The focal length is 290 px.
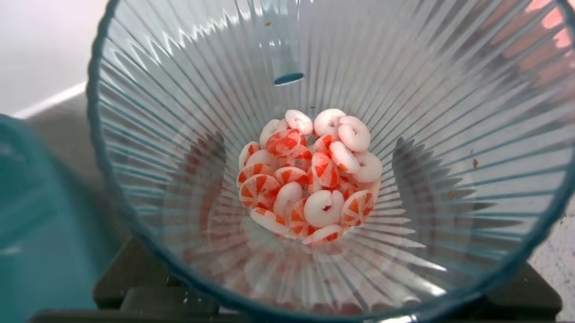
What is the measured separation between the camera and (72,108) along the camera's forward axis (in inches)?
10.63

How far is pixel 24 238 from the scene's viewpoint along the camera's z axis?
24.1cm

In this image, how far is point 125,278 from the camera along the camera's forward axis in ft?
0.218

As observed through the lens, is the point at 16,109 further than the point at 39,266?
Yes

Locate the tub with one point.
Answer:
(41, 223)

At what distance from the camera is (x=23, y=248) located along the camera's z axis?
0.240m

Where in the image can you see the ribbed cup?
(305, 161)

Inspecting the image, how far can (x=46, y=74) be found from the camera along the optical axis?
0.256 meters

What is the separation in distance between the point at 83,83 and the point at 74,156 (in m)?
0.070

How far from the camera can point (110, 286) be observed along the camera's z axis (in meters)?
0.064

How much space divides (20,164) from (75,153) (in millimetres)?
40

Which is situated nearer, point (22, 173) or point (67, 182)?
point (67, 182)

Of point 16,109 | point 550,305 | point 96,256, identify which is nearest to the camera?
point 550,305

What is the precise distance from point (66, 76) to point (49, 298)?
188mm

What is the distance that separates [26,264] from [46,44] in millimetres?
184

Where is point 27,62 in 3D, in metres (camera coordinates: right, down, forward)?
(-0.220, -0.085, 0.249)

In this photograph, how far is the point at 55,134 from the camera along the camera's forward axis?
26.3cm

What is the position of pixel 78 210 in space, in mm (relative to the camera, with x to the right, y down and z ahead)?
(-119, 29, 168)

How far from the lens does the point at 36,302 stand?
8.99 inches
